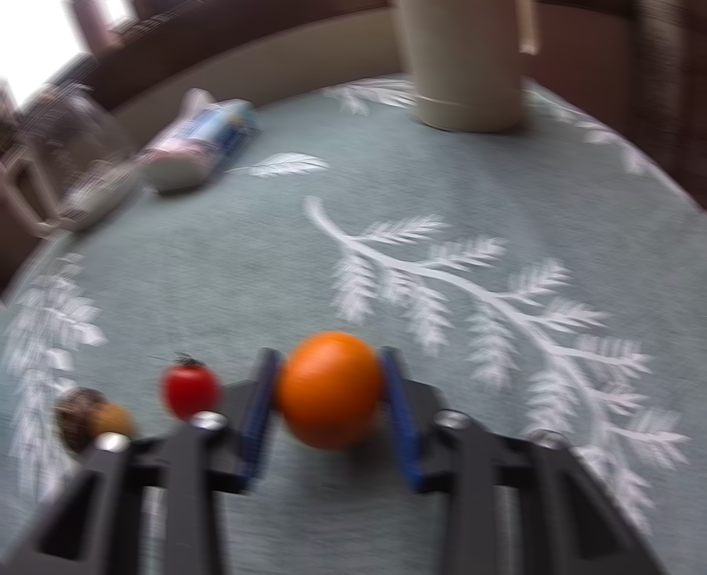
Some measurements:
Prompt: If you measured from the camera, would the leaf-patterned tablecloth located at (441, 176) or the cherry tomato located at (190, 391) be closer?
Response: the cherry tomato

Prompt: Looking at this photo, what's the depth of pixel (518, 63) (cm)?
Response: roughly 22.1cm

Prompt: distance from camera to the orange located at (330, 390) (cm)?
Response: roughly 9.8cm

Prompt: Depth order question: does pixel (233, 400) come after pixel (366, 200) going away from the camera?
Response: no

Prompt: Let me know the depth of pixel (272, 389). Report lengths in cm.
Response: roughly 10.2cm

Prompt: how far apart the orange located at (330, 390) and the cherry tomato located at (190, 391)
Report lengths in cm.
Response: roughly 7.5cm

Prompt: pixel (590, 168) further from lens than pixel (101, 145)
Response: no

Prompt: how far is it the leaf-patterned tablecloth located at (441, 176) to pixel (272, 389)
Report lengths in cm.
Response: roughly 18.5cm

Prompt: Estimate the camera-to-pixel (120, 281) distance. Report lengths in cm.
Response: roughly 22.9cm

